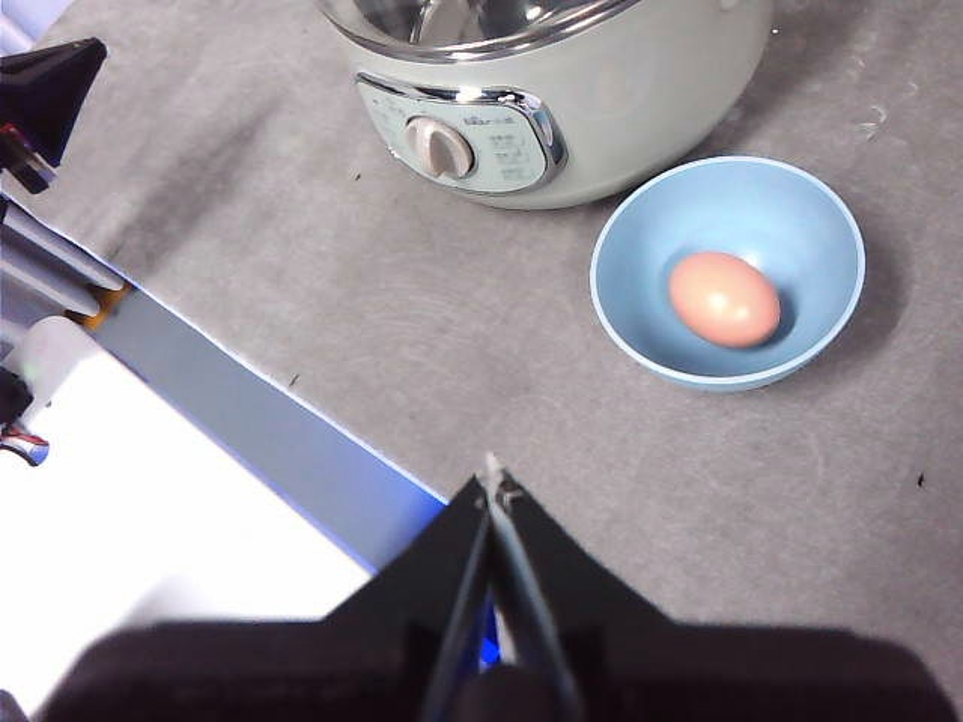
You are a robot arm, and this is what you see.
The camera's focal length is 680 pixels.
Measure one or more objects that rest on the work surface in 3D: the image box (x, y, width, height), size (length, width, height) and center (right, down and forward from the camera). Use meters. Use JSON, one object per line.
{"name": "blue bowl", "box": [591, 156, 274, 235], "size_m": [0.116, 0.115, 0.056], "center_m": [0.122, -0.037, 0.341]}

